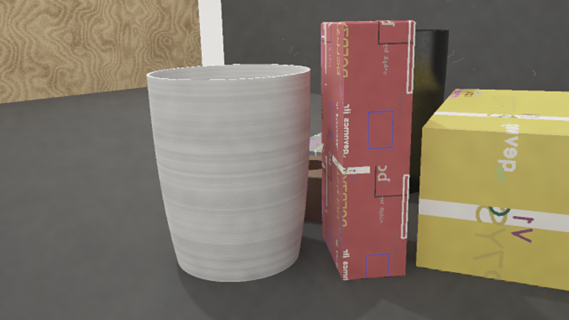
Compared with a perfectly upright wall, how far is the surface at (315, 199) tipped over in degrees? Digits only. 0
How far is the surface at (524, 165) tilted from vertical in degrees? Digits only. 0
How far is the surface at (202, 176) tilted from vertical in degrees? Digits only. 3
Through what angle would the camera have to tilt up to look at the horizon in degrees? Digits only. 15
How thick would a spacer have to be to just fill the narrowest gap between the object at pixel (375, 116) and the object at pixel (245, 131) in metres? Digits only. 0.009
